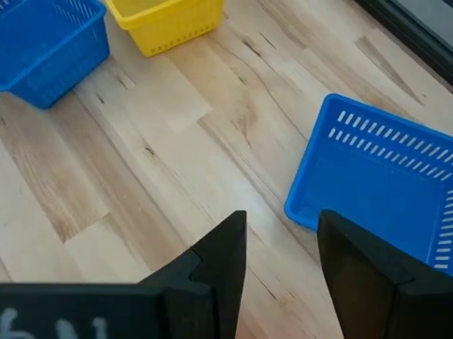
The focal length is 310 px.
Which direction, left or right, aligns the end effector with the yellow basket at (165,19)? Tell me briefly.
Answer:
Easy: left.
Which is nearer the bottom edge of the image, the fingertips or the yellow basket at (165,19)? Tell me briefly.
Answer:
The fingertips are closer to the bottom edge than the yellow basket at (165,19).
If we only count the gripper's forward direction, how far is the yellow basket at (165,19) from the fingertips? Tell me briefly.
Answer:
Around 21.8 centimeters to go.
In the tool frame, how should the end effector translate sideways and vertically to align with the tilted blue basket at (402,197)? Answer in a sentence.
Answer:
It's 12.5 centimeters to the right and 6.6 centimeters down in the gripper's frame.
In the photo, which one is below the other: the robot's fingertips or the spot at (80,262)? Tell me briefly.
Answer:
In the photo, the spot at (80,262) is below the robot's fingertips.
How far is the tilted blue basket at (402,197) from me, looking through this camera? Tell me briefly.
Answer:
Roughly 28.1 centimeters from the viewpoint.
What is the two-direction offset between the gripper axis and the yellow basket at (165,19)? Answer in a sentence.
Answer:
The gripper should go 9.1 centimeters to the left and 8.7 centimeters up.
